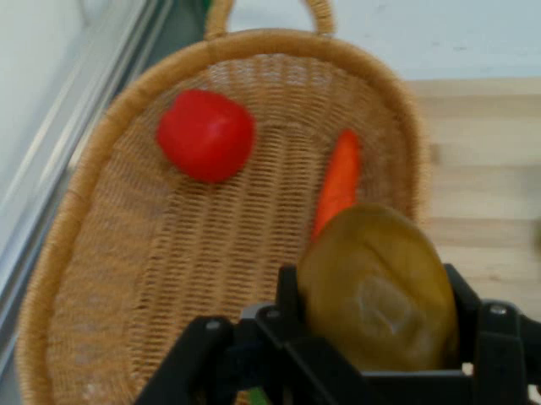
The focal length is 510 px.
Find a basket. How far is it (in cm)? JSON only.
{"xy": [128, 278], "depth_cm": 41.1}
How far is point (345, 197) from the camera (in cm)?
38.3
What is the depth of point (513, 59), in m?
0.453
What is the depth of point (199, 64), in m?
0.431
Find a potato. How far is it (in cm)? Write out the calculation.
Location: (376, 291)
Edge pixels: (302, 296), (449, 281)
Apparent span = sqrt((449 - 302)^2 + (296 - 281)^2) = 148 px
True span ≈ 4.4 cm
Distance = focal length * true span / apparent span = 510 * 4.4 / 148 = 15.2 cm
